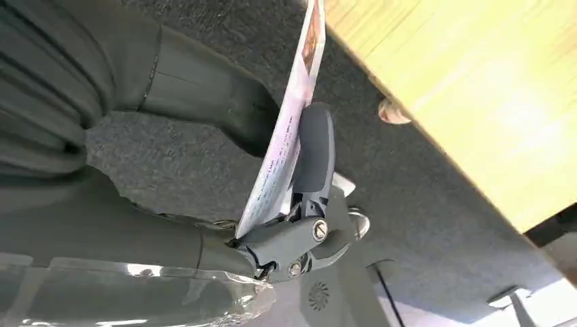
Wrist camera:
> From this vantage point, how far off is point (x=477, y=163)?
32.8 cm.
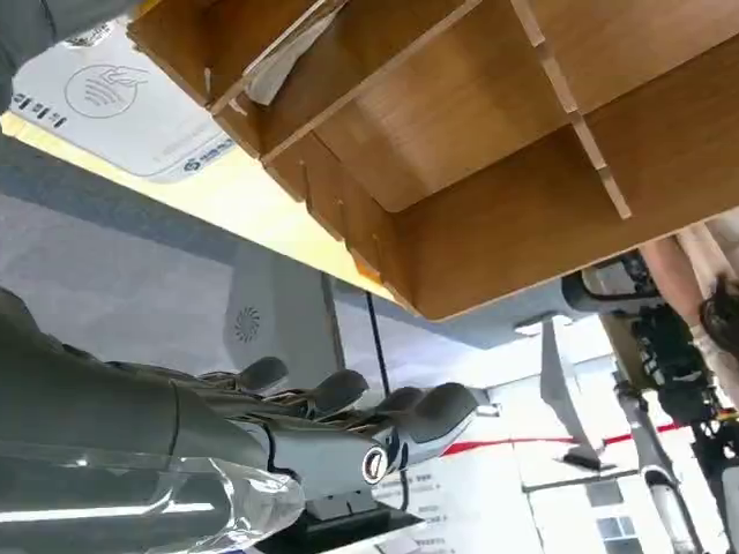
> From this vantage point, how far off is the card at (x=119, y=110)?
22.1 cm.
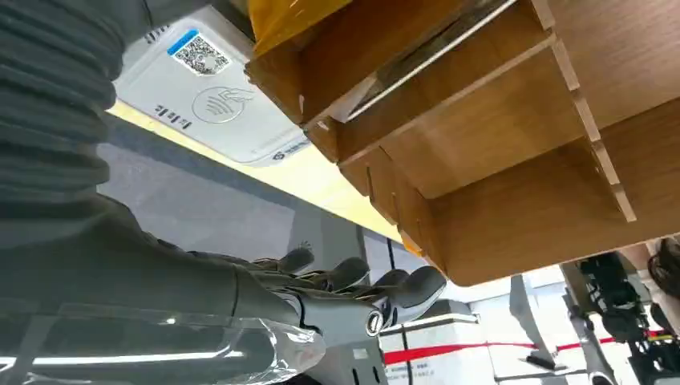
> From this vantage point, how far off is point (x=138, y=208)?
177.3 cm.
